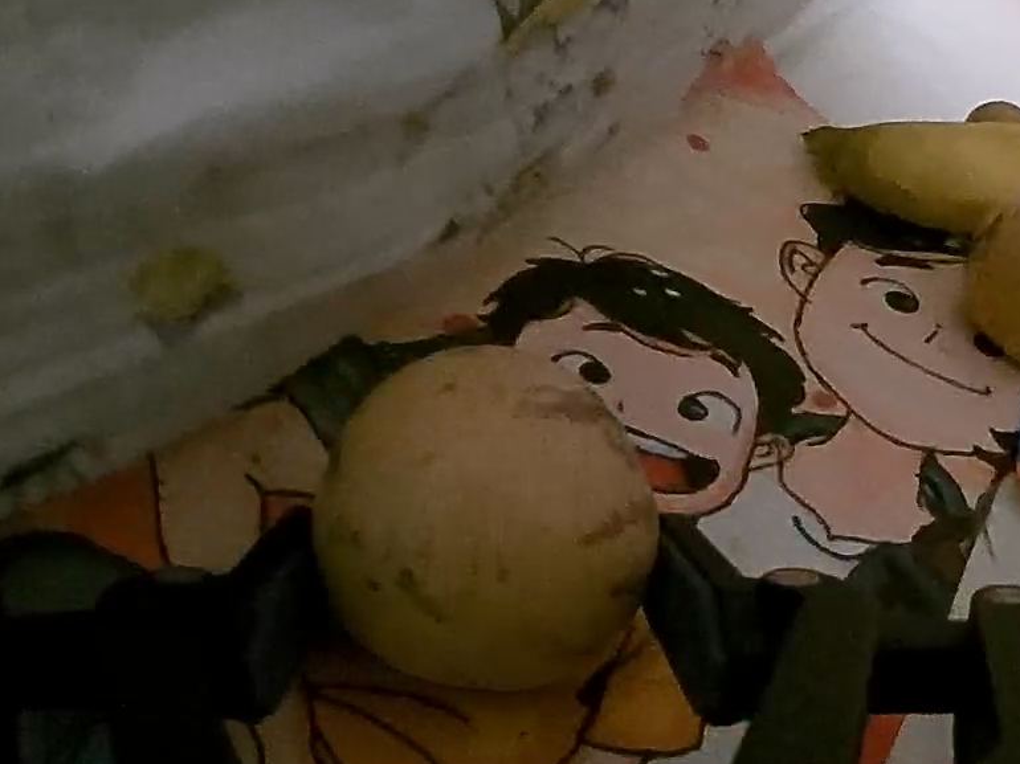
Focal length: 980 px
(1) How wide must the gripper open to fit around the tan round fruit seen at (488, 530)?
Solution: 0.05 metres
